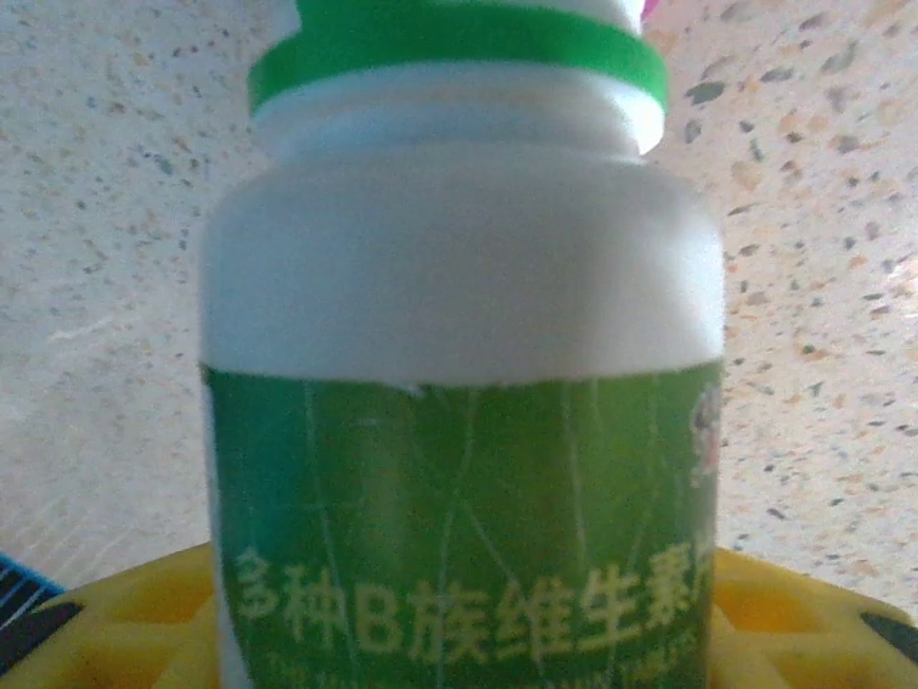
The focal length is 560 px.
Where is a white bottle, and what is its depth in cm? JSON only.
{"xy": [459, 373], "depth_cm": 4.3}
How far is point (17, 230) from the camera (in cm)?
16.9
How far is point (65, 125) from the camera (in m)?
0.136
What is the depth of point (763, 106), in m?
0.082
